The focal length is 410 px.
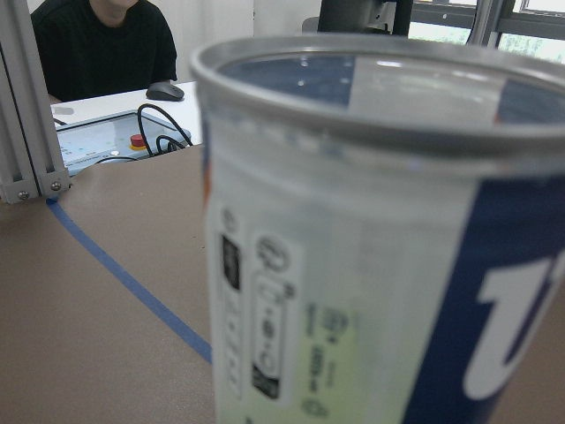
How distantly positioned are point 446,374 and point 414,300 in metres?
0.025

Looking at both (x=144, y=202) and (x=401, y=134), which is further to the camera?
(x=144, y=202)

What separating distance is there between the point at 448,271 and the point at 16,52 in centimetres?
42.2

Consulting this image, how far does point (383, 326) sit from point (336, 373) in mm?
24

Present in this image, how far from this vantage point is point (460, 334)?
0.416 ft

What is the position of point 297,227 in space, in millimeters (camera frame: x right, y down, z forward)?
(5, 5, 134)

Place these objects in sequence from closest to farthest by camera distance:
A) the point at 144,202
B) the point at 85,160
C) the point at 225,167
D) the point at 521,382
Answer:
the point at 225,167 → the point at 521,382 → the point at 144,202 → the point at 85,160

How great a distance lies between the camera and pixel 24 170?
417 millimetres

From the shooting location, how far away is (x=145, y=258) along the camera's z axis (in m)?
0.365

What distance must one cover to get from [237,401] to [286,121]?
0.117m

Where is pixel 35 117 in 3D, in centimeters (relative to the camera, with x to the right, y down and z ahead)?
(-24.7, -9.7, 40.8)

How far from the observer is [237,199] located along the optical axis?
14.5cm

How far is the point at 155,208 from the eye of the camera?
44.1 cm

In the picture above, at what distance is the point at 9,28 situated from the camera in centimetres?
36.6

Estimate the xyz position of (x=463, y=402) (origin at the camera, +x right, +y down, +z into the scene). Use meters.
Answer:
(0.056, 0.059, 0.127)

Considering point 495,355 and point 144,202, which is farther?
point 144,202

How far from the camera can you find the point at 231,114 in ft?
0.376

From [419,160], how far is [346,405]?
93mm

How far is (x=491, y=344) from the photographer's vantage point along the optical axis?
127 mm

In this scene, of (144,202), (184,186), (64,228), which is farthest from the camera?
(184,186)

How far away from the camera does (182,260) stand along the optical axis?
1.203ft

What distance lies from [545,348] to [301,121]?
0.295m

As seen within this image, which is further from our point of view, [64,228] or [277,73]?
[64,228]
